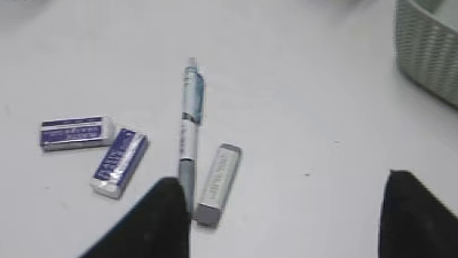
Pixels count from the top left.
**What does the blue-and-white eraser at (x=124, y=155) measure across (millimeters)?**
22 mm.

